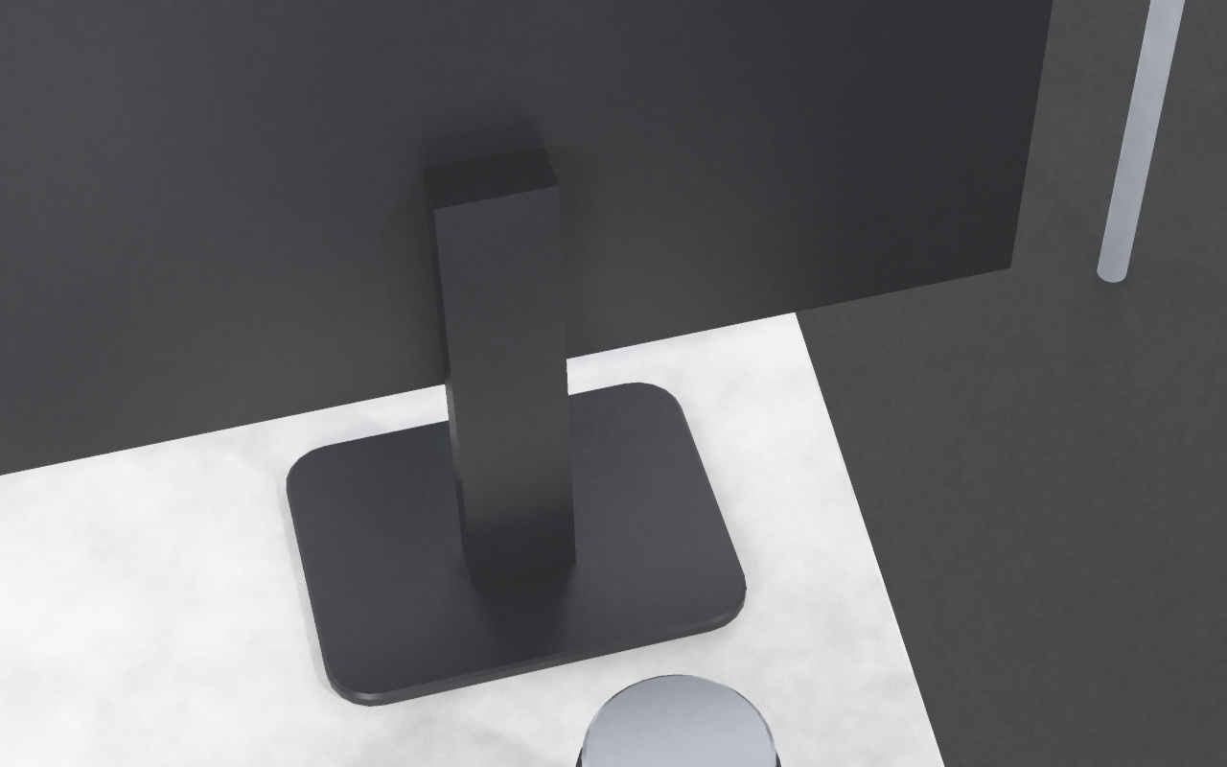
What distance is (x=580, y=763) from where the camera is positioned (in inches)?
38.73

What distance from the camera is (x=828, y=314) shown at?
222.4 cm

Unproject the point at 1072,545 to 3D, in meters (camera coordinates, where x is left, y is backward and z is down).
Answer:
(-0.401, -2.037, 0.141)

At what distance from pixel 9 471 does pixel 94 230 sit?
6.10 inches

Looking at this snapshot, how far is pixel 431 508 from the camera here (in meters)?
1.23

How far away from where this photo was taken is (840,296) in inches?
45.23

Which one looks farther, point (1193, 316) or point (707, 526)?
point (1193, 316)

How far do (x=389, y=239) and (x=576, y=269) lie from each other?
9.5cm

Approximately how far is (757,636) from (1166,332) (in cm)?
112.3

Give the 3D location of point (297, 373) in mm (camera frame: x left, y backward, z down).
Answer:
(148, -1089, -5)

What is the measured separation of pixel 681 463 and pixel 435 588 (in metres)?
0.15

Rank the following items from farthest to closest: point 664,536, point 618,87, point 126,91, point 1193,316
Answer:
1. point 1193,316
2. point 664,536
3. point 618,87
4. point 126,91

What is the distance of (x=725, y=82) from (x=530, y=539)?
0.28 meters

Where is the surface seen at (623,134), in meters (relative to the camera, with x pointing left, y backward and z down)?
(-0.004, -1.031, -0.110)

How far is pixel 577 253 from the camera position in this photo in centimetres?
107.9

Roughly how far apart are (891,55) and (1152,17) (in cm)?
104.5

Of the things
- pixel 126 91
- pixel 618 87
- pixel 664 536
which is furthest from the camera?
pixel 664 536

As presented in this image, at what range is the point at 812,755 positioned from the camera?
1.14m

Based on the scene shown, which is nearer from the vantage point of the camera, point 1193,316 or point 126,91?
point 126,91

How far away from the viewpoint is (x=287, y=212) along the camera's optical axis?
1.01 m

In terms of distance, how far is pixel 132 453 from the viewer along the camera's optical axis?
127.6cm

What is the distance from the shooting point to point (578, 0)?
968 millimetres
